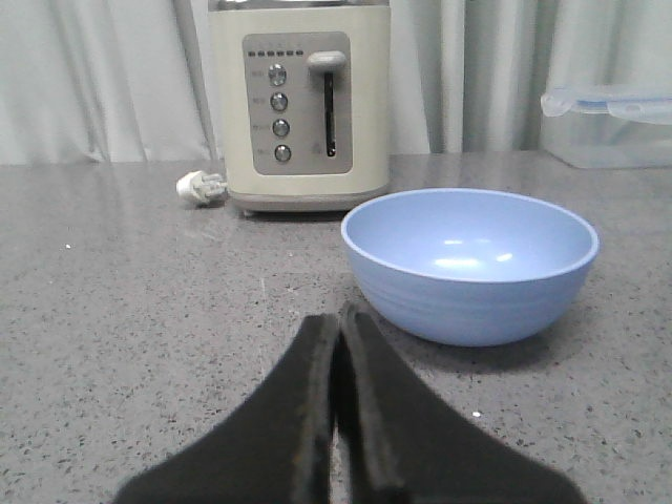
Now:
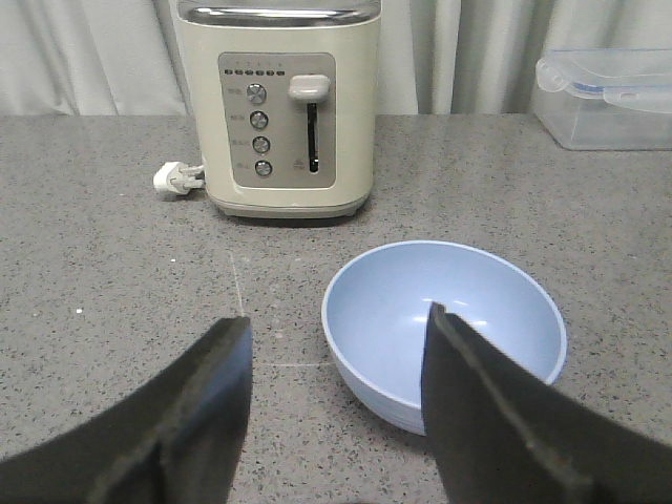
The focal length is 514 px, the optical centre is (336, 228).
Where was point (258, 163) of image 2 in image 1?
[278, 147]
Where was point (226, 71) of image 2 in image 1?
[249, 54]
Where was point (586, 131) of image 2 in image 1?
[597, 147]
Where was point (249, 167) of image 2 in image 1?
[269, 153]
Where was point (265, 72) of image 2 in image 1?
[285, 53]
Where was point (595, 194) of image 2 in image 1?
[615, 194]
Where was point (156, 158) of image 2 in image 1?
hidden
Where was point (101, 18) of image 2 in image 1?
[137, 70]
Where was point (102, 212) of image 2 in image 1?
[124, 217]
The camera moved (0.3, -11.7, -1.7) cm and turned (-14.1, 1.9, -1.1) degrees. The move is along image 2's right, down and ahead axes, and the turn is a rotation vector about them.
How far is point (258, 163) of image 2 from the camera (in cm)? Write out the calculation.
Match in image 1: (278, 147)
Lens distortion: small
Without the rotation = (278, 147) rotated by (14.1, -1.9, 1.1) degrees = (259, 7)
Shift in y = 7 − 163 = -156 px
Pixels from centre = 7 − 228 = -221 px
Depth = (focal length × move down − pixels from centre × move ahead) ÷ shift = (514 × (-11.7) − (-221) × (-1.7)) ÷ (-156) = (-6013.8 − 375.7) ÷ (-156) = -6389.5 ÷ (-156) = 41.0 cm
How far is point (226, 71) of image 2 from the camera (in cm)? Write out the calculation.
Match in image 1: (249, 54)
Lens distortion: small
Without the rotation = (249, 54) rotated by (14.1, -1.9, 1.1) degrees = (224, -107)
Shift in y = -107 − 71 = -178 px
Pixels from centre = -107 − 228 = -335 px
Depth = (focal length × move down − pixels from centre × move ahead) ÷ shift = (514 × (-11.7) − (-335) × (-1.7)) ÷ (-178) = (-6013.8 − 569.5) ÷ (-178) = -6583.3 ÷ (-178) = 37.0 cm
